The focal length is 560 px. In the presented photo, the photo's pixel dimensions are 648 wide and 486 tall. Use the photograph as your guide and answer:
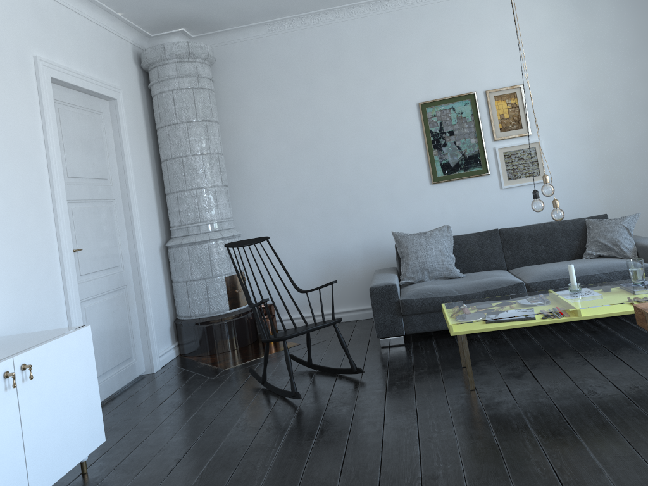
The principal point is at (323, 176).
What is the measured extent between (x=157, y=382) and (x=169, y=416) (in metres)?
0.91

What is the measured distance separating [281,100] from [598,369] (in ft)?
12.3

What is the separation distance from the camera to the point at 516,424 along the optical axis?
104 inches

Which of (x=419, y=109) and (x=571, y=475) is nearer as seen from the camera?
(x=571, y=475)

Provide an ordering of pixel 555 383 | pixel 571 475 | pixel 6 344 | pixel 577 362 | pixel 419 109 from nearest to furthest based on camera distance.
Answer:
pixel 571 475 → pixel 555 383 → pixel 577 362 → pixel 419 109 → pixel 6 344

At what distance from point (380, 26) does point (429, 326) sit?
9.75ft

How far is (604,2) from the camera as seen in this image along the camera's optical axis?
5306mm

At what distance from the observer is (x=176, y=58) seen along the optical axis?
5.22m

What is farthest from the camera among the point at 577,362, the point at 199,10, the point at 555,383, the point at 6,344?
the point at 6,344

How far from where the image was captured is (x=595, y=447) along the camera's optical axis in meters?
2.32

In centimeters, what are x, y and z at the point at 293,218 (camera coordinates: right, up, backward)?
(-30, -42, -565)

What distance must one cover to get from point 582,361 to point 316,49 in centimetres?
372

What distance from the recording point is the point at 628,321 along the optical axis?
4.05m

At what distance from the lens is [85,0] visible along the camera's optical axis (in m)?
4.46

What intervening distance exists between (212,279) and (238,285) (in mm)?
273

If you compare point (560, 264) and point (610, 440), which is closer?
point (610, 440)

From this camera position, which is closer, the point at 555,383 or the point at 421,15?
the point at 555,383

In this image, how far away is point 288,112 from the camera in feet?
18.7

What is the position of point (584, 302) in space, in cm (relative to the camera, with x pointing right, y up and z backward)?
(470, -226, -1005)

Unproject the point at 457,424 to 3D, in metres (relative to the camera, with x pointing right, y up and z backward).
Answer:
(0.66, -1.22, -2.74)

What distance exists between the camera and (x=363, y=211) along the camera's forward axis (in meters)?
5.55

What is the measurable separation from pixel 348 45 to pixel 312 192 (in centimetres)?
153

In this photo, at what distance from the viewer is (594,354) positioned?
344cm
